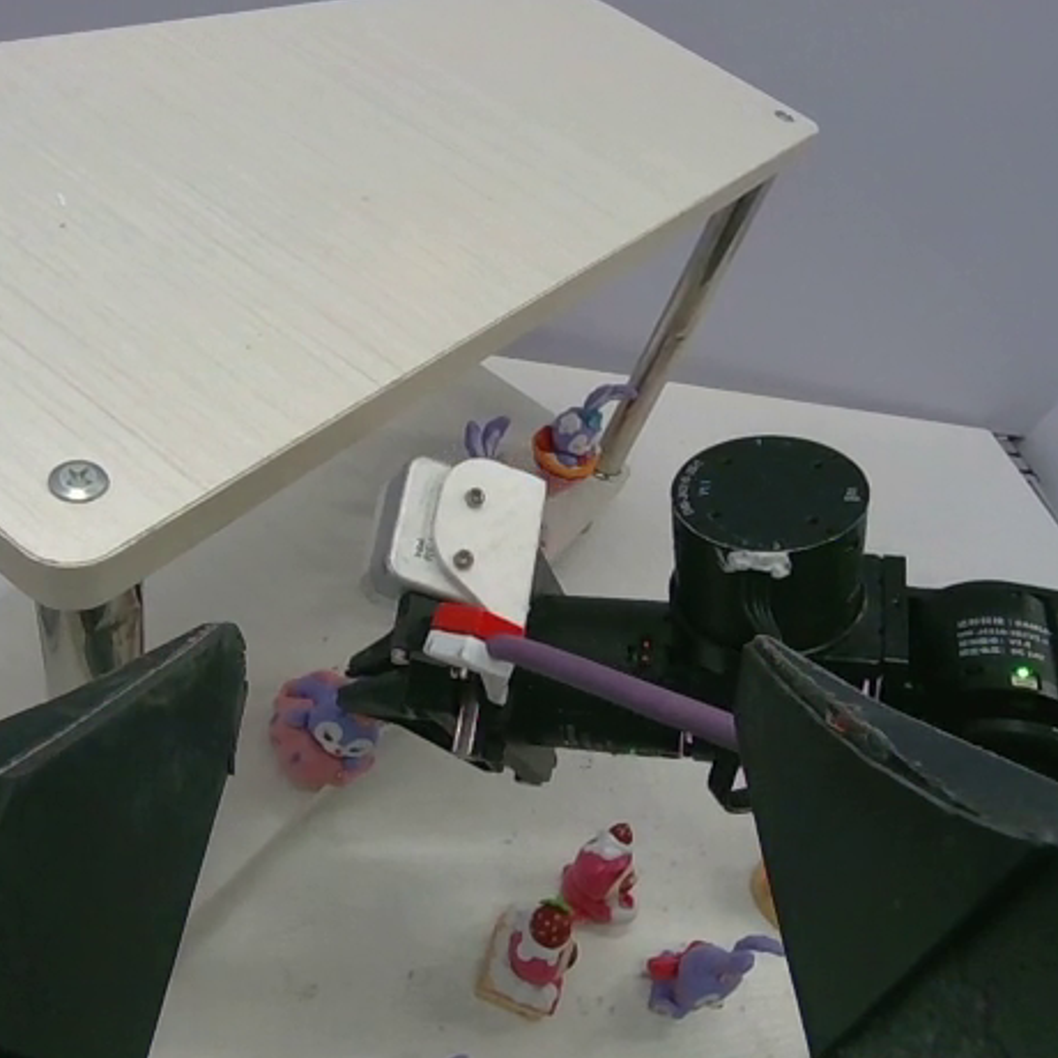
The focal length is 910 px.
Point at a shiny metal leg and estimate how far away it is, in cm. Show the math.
Pixel: (90, 642)
Endpoints: (42, 652), (143, 632)
Apparent span = √((143 − 42)² + (652 − 632)²) = 103 px
Physical span ≈ 2.5 cm
Depth = focal length × physical span ÷ apparent span = 910 × 2.5 ÷ 103 = 22.1 cm
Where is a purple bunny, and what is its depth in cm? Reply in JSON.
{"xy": [693, 976], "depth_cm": 47.8}
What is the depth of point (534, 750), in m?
0.333
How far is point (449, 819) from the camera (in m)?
0.545
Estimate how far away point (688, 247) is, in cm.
84.4
